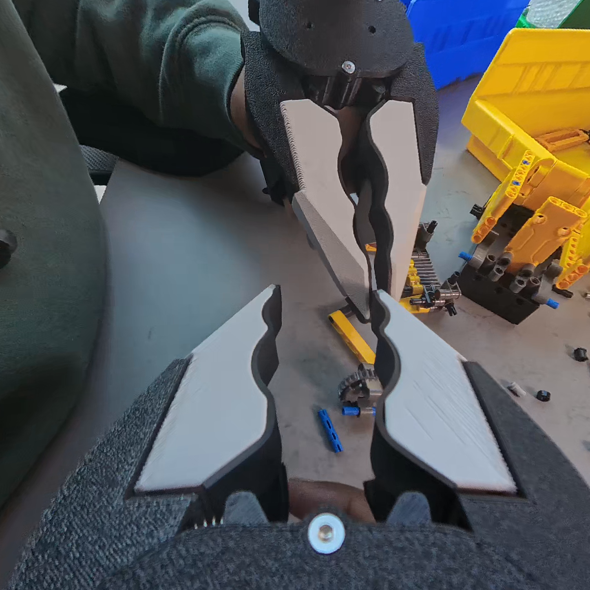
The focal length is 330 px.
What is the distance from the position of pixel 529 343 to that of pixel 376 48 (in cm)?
20.8

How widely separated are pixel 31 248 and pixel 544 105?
49.1 cm

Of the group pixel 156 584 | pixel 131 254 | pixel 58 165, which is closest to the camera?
pixel 156 584

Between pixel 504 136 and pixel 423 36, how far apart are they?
0.131 m

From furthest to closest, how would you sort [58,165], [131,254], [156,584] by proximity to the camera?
[131,254]
[58,165]
[156,584]

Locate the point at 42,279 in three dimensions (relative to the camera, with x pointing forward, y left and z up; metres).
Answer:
(0.177, 0.121, 0.006)

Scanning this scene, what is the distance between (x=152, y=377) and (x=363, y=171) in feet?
0.523

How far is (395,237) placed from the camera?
14.8 cm

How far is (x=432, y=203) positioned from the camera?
301 millimetres

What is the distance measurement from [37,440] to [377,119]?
8.43 inches

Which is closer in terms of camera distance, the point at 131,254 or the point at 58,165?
the point at 58,165

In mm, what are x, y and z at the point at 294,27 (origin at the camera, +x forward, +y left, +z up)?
(154, -2, 115)

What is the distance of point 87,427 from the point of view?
0.170m

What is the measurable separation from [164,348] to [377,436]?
158 millimetres

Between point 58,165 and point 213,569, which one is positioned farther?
point 58,165

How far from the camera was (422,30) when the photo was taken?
328 millimetres

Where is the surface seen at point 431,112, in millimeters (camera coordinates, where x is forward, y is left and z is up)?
(161, -68, 87)

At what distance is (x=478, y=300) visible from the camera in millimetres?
234

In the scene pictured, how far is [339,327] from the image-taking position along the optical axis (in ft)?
0.677

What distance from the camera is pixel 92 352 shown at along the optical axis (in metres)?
0.194

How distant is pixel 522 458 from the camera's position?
0.059m

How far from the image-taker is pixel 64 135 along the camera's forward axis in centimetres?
22.2
